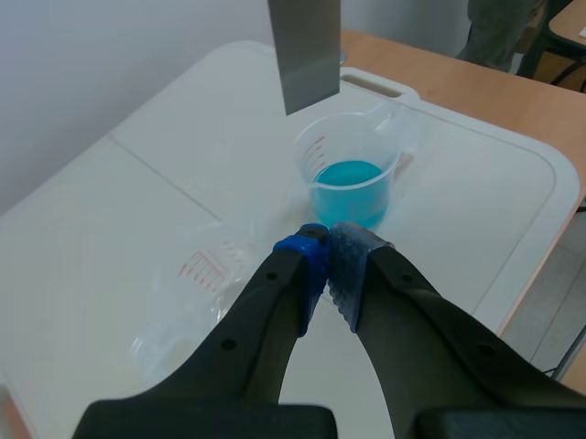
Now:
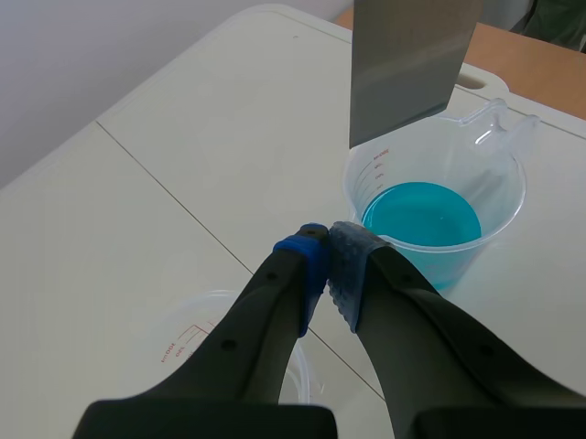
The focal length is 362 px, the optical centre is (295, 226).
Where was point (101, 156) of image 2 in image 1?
[113, 163]
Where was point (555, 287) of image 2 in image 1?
[442, 222]
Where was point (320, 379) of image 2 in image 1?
hidden
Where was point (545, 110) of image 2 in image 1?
[440, 109]
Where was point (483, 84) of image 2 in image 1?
[400, 93]
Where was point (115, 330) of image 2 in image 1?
[137, 282]
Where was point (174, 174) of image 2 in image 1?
[173, 171]
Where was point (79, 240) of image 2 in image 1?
[101, 225]
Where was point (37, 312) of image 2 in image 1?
[74, 277]
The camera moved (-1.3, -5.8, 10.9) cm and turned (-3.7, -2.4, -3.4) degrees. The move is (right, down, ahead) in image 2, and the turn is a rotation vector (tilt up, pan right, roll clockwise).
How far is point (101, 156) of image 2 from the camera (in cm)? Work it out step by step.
Same point in image 1: (113, 163)
Lens distortion: small
Without the rotation = (113, 163) rotated by (3.7, 2.4, 3.4) degrees = (134, 130)
Disparity in x = 134 - 101 = 33 px
Pixels from centre = 134 - 295 = -161 px
Depth = (focal length * move right - pixels from centre * move ahead) / disparity = (362 * (-1.3) - (-161) * 10.9) / 33 = (-470.6 - (-1754.9)) / 33 = 1284.3 / 33 = 38.9 cm
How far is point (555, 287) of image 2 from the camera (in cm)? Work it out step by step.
Same point in image 1: (442, 222)
Lens distortion: small
Without the rotation = (442, 222) rotated by (3.7, 2.4, 3.4) degrees = (461, 208)
Disparity in x = 461 - 555 = -94 px
Pixels from centre = 461 - 295 = 166 px
Depth = (focal length * move right - pixels from centre * move ahead) / disparity = (362 * (-1.3) - 166 * 10.9) / (-94) = (-470.6 - 1809.4) / (-94) = -2280 / (-94) = 24.3 cm
